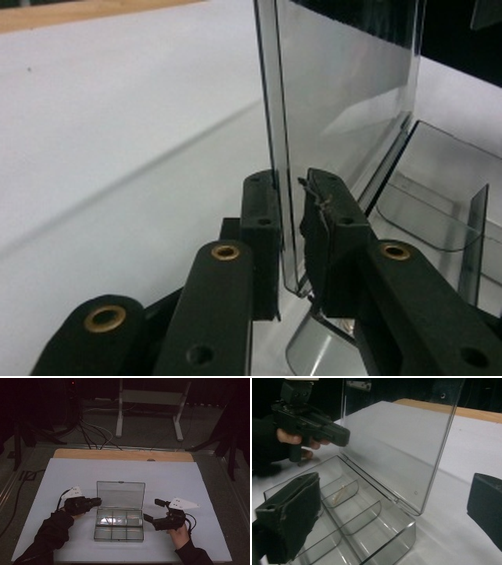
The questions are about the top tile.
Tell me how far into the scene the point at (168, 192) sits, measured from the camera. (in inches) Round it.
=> Close to 8 inches.
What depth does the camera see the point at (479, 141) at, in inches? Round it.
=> I'd say 13 inches.
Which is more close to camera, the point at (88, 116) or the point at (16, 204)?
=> It looks like the point at (16, 204) is nearer.
